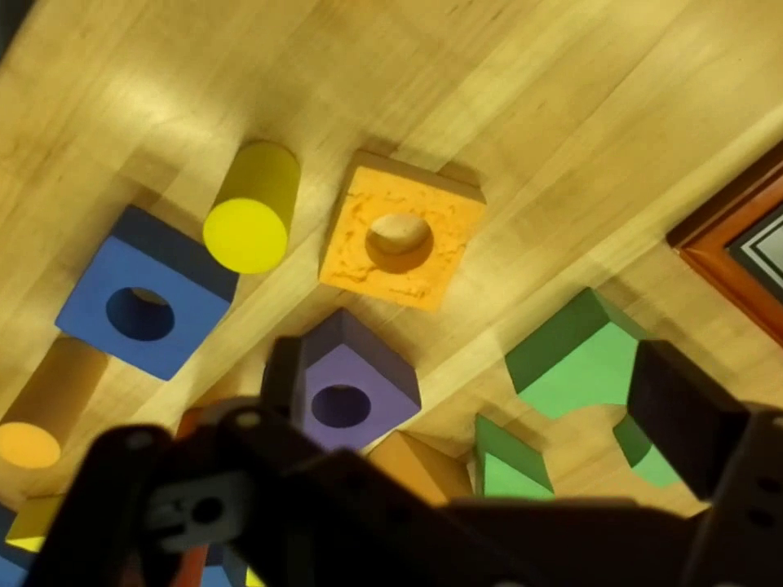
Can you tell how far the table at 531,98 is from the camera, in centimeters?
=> Approx. 30.7 cm.
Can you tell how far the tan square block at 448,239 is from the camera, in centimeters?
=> Approx. 32.9 cm.
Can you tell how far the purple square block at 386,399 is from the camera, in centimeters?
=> Approx. 37.4 cm.
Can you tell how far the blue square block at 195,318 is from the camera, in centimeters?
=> Approx. 33.8 cm.
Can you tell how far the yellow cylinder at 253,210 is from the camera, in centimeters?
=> Approx. 26.1 cm.
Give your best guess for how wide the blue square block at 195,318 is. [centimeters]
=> Approx. 7.4 cm.
